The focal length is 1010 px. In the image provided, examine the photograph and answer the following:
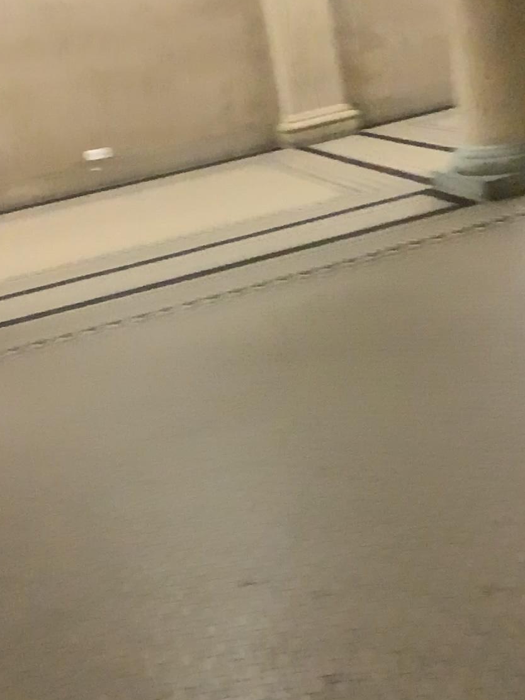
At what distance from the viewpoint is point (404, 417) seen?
128 inches

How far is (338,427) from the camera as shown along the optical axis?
328 centimetres

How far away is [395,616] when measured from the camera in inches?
89.7

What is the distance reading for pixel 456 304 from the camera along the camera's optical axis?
4.21 metres

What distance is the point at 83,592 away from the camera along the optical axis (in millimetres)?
2625

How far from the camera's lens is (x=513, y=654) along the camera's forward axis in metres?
2.08

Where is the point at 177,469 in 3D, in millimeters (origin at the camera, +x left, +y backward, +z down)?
(270, -3222, 384)

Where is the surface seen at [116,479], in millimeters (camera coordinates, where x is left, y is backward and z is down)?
(470, -3245, 417)

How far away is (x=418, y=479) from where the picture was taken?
285cm

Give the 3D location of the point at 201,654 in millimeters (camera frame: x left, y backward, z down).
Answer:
(138, -2279, 689)

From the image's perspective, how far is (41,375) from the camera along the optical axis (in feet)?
14.4

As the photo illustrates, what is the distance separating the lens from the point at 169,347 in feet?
14.5
